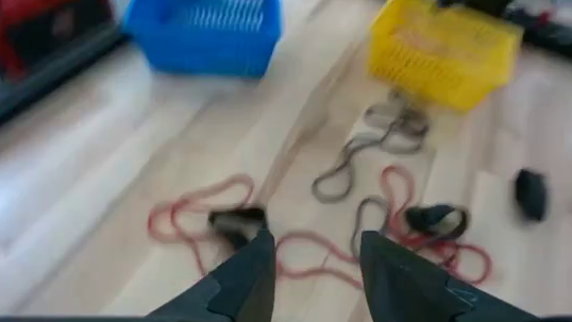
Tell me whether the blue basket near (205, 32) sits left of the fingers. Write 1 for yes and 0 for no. 1
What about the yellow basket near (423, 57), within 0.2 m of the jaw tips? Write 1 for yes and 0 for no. 0
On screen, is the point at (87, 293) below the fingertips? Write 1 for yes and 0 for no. 1
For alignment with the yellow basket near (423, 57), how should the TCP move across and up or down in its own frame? right 0.133 m; up 0.058 m
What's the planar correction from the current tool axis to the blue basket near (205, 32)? left 0.089 m; up 0.080 m
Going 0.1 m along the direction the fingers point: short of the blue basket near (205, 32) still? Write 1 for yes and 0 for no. 1
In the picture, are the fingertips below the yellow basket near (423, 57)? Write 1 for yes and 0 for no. 1
